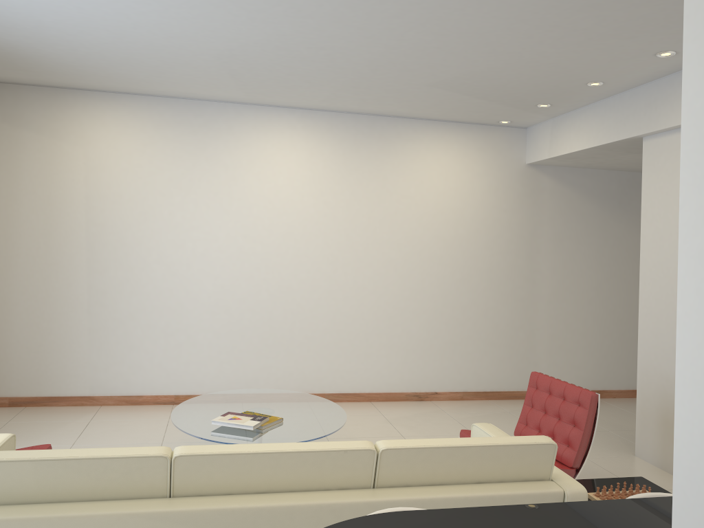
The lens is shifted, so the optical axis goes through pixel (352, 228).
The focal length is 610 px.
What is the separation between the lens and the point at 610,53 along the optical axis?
176 inches

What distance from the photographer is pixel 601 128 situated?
5773mm

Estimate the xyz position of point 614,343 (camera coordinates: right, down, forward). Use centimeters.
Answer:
(319, 140, 739)

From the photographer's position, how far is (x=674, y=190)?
4927 mm

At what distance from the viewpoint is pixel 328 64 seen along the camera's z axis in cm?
501

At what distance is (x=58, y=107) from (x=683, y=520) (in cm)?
669

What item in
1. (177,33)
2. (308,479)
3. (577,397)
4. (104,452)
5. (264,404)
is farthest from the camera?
(264,404)

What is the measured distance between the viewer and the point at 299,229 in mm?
6612

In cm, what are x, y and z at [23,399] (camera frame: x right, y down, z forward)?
(-323, 168, 598)

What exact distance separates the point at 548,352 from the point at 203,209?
431 cm

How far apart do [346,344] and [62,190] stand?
335 cm

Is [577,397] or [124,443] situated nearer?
[577,397]

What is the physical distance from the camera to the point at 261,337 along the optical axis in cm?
650

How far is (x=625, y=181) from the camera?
747 centimetres

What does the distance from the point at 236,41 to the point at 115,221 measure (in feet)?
8.67

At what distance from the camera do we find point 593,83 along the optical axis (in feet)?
17.2

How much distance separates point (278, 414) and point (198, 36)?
2.88 m

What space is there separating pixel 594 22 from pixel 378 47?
1503 millimetres

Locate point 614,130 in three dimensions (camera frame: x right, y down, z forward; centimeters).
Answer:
(241, -89, 559)

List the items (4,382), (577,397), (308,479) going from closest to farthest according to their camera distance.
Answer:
(308,479)
(577,397)
(4,382)

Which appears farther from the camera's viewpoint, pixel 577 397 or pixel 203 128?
pixel 203 128

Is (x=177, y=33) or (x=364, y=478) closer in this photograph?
(x=364, y=478)

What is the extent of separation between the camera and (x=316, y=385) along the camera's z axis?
21.7 ft
